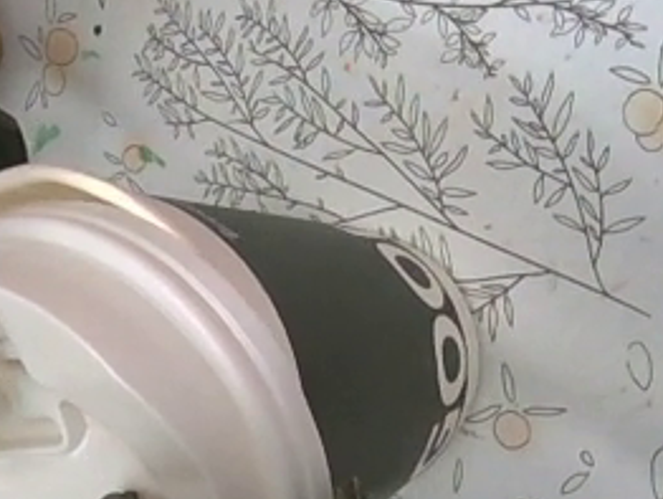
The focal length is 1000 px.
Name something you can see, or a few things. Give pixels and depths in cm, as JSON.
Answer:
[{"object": "lid", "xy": [69, 426], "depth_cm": 13.9}]

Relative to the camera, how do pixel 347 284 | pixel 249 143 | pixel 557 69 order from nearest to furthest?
pixel 347 284 → pixel 557 69 → pixel 249 143

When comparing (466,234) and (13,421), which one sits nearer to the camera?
(13,421)

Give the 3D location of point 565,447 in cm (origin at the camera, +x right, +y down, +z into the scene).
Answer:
(5.4, 4.6, 23.3)

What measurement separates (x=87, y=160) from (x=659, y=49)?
162 mm

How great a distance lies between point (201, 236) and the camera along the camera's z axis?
0.503 ft

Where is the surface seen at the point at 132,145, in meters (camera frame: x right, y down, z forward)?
(-0.058, -0.030, 0.290)

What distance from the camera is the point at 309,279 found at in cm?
17.6

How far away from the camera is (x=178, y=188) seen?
0.283 metres

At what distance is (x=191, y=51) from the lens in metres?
0.279

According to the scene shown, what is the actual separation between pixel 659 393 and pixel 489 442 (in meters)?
0.041

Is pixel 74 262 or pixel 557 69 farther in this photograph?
pixel 557 69

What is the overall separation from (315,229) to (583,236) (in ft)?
0.201

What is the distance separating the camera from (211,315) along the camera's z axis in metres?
0.138

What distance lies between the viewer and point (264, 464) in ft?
0.447

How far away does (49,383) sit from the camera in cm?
13.7

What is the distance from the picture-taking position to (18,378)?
0.143m

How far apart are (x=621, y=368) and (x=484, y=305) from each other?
0.035 metres
